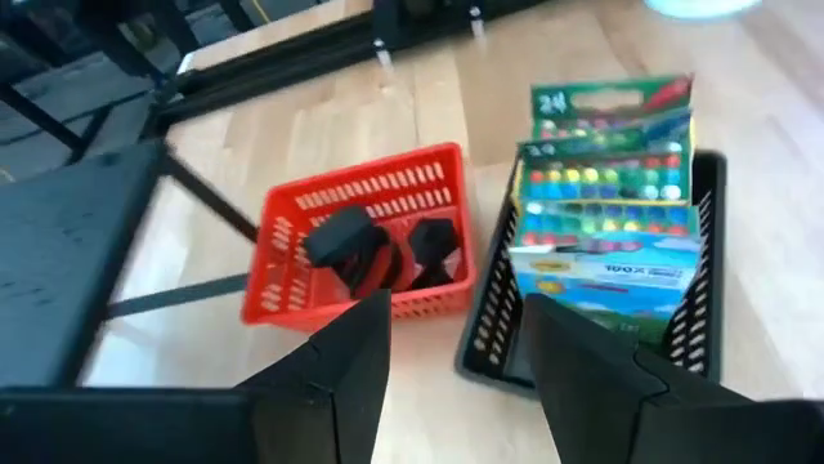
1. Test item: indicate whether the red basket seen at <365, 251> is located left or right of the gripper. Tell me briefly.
left
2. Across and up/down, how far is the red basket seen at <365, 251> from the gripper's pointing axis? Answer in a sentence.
It's 4.7 cm to the left and 5.8 cm down in the gripper's frame.
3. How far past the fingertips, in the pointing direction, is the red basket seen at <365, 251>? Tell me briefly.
Roughly 18.3 cm ahead of the tips.
